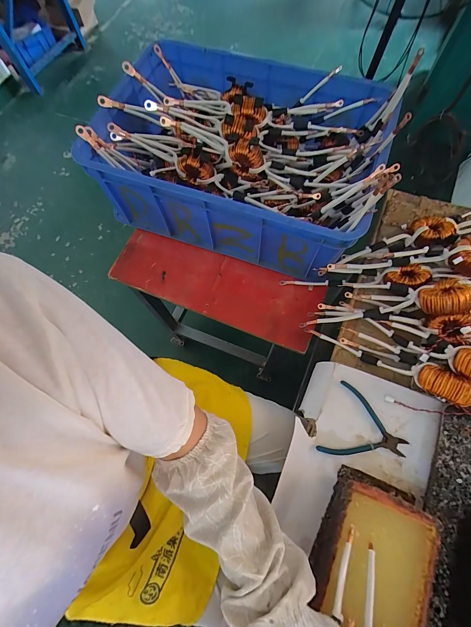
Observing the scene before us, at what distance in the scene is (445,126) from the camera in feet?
4.825

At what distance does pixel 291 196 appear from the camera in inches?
24.00

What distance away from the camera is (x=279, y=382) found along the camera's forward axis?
1.199 meters

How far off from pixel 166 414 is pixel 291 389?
3.268 feet

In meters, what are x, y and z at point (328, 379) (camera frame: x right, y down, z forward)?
(0.176, 0.125, 0.530)

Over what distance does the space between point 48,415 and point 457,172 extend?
204.7cm

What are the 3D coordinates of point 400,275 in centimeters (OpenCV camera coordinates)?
(33.1, -7.5, 56.3)

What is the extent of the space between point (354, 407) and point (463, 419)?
18.7 centimetres

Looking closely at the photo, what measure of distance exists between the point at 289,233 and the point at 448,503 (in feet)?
1.717

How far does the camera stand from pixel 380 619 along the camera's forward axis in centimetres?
37.1

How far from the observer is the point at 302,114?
685 mm

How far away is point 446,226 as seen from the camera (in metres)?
0.594

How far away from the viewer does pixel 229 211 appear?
0.547m

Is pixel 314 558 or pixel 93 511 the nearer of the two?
pixel 93 511

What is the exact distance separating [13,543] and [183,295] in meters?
0.546

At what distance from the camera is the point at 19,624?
0.188 meters

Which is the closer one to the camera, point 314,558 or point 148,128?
point 314,558

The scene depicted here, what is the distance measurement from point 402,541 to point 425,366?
0.884 ft

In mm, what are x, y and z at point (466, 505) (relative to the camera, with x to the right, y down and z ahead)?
(367, 305, 446)

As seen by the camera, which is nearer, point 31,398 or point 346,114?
point 31,398

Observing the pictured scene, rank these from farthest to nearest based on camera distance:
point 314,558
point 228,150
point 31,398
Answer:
point 228,150 > point 314,558 > point 31,398

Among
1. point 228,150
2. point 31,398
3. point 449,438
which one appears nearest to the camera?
point 31,398

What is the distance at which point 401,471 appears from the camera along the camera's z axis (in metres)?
0.471
